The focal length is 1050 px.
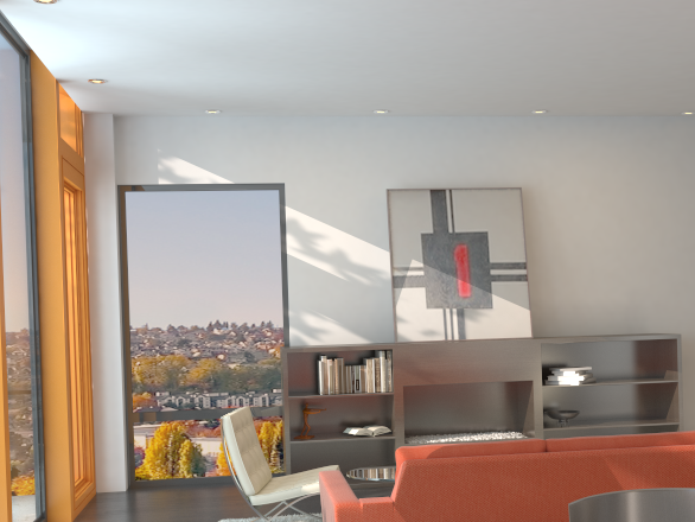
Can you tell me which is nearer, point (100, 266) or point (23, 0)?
point (23, 0)

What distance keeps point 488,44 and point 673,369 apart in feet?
11.8

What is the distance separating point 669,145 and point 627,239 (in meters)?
0.95

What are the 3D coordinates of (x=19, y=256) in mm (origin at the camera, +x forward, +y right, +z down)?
(7137, -2162, -21)

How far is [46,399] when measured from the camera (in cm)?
754

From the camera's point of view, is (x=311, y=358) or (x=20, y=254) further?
(x=311, y=358)

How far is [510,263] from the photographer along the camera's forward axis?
912cm

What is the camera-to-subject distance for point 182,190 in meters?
9.19

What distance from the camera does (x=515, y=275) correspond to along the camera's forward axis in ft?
29.9

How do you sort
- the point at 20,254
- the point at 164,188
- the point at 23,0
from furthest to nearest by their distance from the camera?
the point at 164,188, the point at 20,254, the point at 23,0

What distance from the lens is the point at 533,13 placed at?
6.20 meters

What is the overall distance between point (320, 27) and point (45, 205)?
250cm

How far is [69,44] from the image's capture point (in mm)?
6749

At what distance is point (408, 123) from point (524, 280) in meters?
1.72

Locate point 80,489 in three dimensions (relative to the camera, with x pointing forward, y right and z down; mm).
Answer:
(8246, -2077, 1780)

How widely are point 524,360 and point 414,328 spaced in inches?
38.4

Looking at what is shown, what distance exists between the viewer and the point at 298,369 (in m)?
9.00

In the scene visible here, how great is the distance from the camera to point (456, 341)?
8910 millimetres

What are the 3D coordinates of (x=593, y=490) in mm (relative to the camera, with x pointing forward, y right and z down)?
(4433, 1061, 989)

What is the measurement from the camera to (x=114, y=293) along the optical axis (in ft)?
29.2

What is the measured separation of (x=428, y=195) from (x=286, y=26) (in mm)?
3095

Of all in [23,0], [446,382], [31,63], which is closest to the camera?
[23,0]

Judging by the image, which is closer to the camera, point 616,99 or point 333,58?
point 333,58
